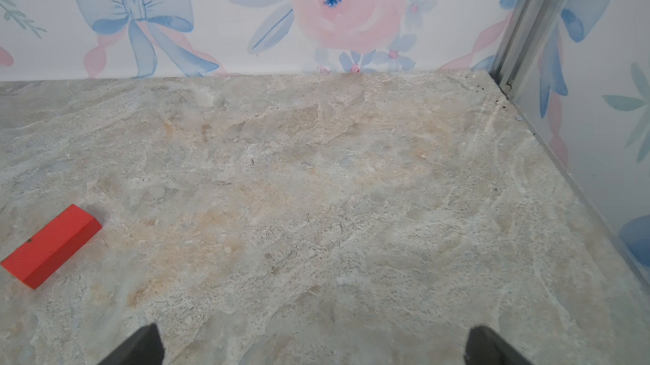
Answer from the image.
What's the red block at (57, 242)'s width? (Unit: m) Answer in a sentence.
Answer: To fit around the red block at (57, 242), the fingers should spread 0.032m.
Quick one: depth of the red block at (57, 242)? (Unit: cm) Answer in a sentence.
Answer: Seen from the camera, the red block at (57, 242) lies at a depth of 25.3cm.
